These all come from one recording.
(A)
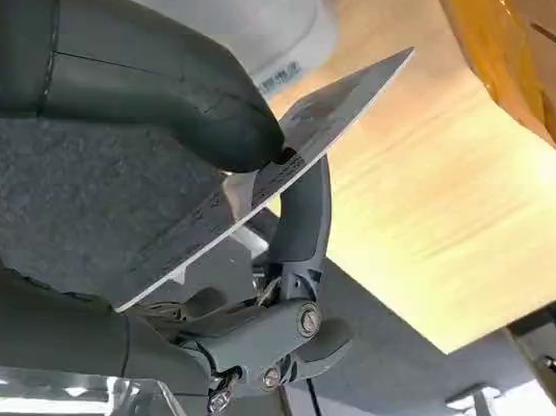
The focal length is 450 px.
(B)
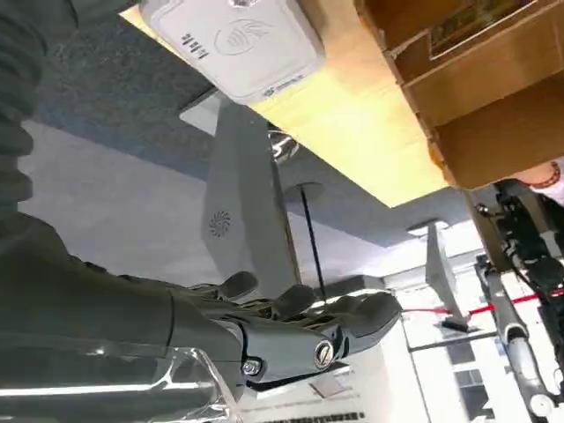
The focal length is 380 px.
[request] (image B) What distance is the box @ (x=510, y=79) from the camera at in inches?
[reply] About 11.0 inches
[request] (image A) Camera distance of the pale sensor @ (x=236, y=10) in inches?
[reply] About 6.6 inches
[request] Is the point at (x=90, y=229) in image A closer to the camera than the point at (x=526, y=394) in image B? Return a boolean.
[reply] True
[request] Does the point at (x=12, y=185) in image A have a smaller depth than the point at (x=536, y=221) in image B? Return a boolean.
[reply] True
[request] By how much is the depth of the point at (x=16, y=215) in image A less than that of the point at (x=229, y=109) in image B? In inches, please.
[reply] 9.7 inches
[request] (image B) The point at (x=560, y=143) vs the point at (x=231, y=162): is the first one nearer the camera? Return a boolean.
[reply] True
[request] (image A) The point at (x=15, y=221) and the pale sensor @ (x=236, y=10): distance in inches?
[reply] About 47.4 inches
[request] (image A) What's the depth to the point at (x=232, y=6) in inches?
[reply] About 6.6 inches
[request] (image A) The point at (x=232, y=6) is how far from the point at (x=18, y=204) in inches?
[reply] About 45.7 inches
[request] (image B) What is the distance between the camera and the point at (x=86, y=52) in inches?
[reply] About 45.2 inches
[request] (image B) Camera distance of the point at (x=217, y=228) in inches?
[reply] About 50.6 inches
